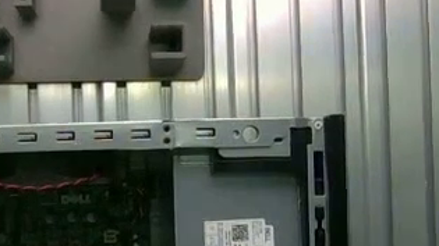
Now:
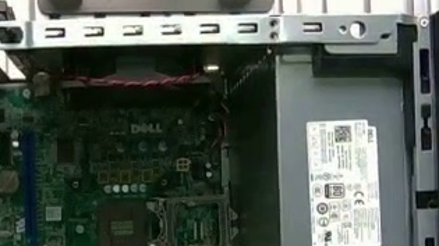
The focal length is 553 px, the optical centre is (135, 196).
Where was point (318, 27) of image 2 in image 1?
[211, 131]
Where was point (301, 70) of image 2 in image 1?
[199, 169]
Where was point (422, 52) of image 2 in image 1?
[317, 154]
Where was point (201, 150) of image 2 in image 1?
[130, 220]
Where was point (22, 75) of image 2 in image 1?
out of view
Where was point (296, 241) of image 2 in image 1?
out of view
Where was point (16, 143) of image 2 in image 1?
out of view
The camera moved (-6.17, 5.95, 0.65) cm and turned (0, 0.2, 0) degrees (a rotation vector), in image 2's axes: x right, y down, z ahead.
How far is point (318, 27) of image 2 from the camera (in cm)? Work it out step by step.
Same point in image 1: (211, 131)
Lens distortion: small
Corrected for the turn = (211, 131) rotated by (0, -0.2, 0) degrees = (209, 131)
Parallax in x = 209 - 318 = -109 px
Pixels from centre = 209 - 135 = 74 px
Depth = (focal length × move right - pixels from centre × move ahead) / parallax = (553 × (-6.17) - 74 × 0.65) / (-109) = (-3412.01 - 48.1) / (-109) = -3460.11 / (-109) = 31.7 cm
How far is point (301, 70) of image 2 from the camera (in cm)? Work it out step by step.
Same point in image 1: (199, 169)
Lens distortion: small
Corrected for the turn = (199, 169) rotated by (0, -0.2, 0) degrees = (197, 169)
Parallax in x = 197 - 301 = -104 px
Pixels from centre = 197 - 135 = 62 px
Depth = (focal length × move right - pixels from centre × move ahead) / parallax = (553 × (-6.17) - 62 × 0.65) / (-104) = (-3412.01 - 40.3) / (-104) = -3452.31 / (-104) = 33.2 cm
